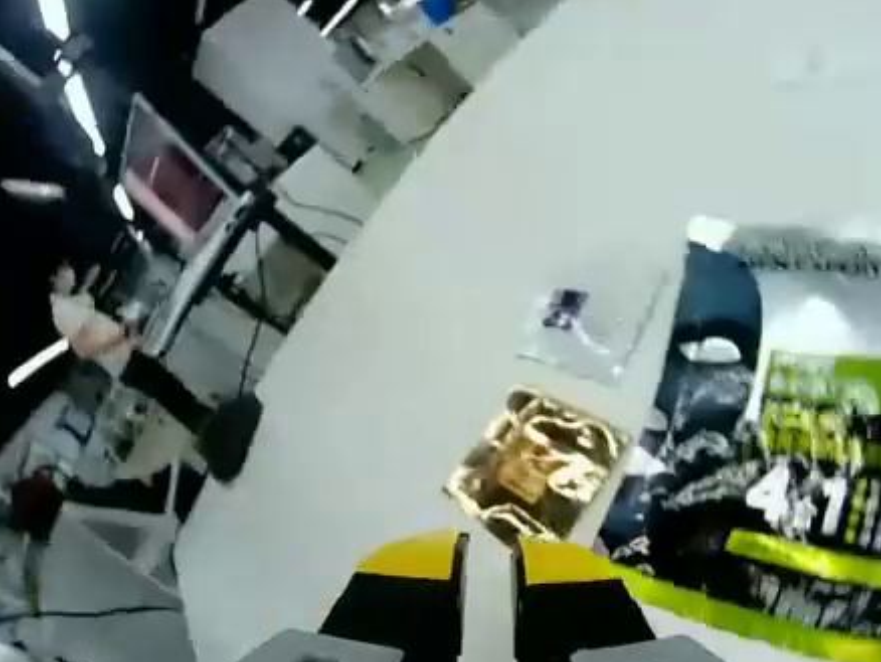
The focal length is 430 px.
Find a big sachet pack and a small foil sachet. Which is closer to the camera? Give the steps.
Big sachet pack: at (791, 479), depth ≈ 10.2 cm
Small foil sachet: at (540, 465), depth ≈ 17.2 cm
Comparison: 10.2 < 17.2
Closer to the camera: big sachet pack
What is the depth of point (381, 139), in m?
3.68
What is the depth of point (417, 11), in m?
2.21
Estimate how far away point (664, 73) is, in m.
0.28
